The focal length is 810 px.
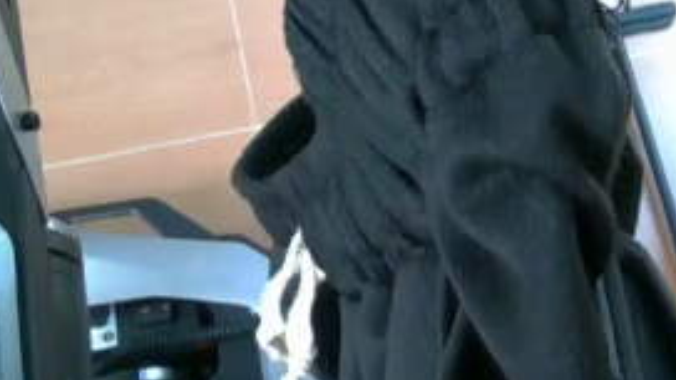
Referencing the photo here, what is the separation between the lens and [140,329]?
3.461ft

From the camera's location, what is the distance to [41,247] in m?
0.433

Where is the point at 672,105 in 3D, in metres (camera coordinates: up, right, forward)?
(0.147, 0.560, 1.297)

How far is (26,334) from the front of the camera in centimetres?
39.6

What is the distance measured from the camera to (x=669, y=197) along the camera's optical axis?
1242mm

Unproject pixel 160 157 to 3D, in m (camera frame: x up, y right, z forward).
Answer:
(0.045, -0.266, 1.333)

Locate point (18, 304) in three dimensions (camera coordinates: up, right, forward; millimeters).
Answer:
(-54, -144, 399)

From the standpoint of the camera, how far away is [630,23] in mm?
1325

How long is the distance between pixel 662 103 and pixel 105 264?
892mm

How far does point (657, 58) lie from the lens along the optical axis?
132.6 cm

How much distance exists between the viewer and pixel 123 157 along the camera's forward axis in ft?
4.382

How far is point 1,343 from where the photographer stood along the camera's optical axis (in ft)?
1.268

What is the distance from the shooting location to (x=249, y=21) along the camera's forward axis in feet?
4.598
